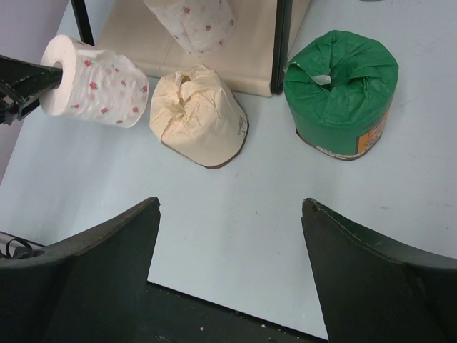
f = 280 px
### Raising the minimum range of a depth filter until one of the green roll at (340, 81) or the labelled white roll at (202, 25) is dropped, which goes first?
the green roll

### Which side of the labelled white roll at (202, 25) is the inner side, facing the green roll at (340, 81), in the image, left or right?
right

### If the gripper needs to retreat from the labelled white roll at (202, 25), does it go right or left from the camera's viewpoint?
right

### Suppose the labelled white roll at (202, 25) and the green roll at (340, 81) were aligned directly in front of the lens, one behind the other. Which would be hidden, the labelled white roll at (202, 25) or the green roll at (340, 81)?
the labelled white roll

